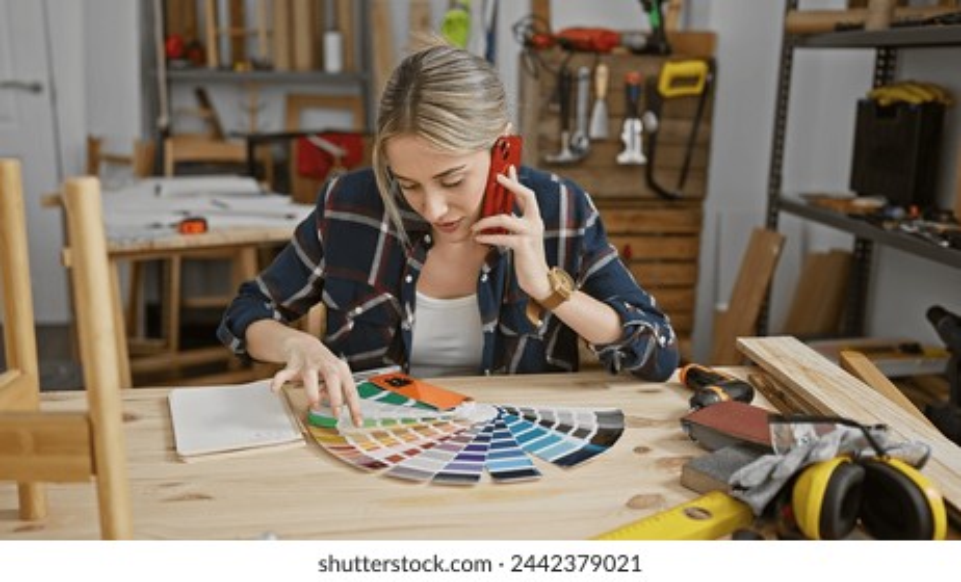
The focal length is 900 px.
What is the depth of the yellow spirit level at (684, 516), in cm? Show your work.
Edges: (596, 540), (729, 495)
Real span parallel to the image plane ≈ 12.4 cm
Span in pixels = √((729 - 596)² + (540 - 495)²) = 140 px
Distance from the camera = focal length · real span / span in pixels = 900 · 12.4 / 140 = 79.7 cm
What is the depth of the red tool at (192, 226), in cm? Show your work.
Edges: (176, 226), (208, 224)
Real span parallel to the image plane ≈ 8.5 cm
Span in pixels = √((208 - 176)² + (226 - 224)²) = 32 px
Distance from the camera = focal length · real span / span in pixels = 900 · 8.5 / 32 = 239.1 cm
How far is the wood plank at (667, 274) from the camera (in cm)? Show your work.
Edges: (631, 272), (697, 273)
Real span parallel to the image plane ≈ 22.9 cm
Span in pixels = √((697 - 631)² + (273 - 272)²) = 66 px
Distance from the camera = focal length · real span / span in pixels = 900 · 22.9 / 66 = 312.3 cm
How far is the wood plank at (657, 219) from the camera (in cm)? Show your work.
Edges: (602, 220), (700, 220)
Real span parallel to the image plane ≈ 33.6 cm
Span in pixels = 700 - 602 = 98 px
Distance from the camera = focal length · real span / span in pixels = 900 · 33.6 / 98 = 308.6 cm
